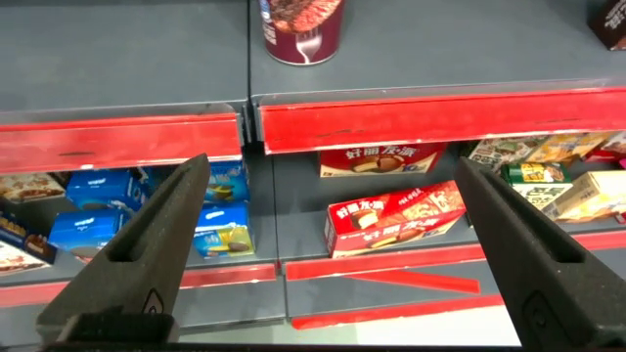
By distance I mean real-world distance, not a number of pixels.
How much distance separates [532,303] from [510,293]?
0.01 meters

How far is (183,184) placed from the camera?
4.08 inches

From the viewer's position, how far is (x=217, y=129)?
24.3 centimetres

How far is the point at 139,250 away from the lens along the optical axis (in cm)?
8.2

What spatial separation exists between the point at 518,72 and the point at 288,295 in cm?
72.0

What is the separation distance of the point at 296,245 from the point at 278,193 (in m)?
0.11

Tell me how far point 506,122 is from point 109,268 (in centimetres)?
28.8

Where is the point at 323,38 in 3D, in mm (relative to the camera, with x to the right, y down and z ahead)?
(9, -105, 242)

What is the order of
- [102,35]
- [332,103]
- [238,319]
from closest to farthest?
[332,103], [102,35], [238,319]

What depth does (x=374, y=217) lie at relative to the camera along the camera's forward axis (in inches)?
18.70

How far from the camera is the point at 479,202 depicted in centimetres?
10.7

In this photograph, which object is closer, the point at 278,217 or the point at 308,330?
the point at 278,217

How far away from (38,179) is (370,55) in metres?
0.60

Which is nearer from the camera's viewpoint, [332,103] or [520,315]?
[520,315]

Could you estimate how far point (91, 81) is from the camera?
27.7 cm

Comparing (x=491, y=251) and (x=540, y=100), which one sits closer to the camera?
(x=491, y=251)

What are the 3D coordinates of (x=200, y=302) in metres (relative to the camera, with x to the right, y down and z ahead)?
(-0.281, 0.321, 0.809)

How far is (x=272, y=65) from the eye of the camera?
0.26 m

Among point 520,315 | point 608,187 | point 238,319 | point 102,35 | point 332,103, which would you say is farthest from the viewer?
point 238,319

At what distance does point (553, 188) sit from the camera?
19.18 inches

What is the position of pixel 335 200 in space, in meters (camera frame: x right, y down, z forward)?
(0.046, 0.046, 0.594)

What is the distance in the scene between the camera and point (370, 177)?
621 millimetres

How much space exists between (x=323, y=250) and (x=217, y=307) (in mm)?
426
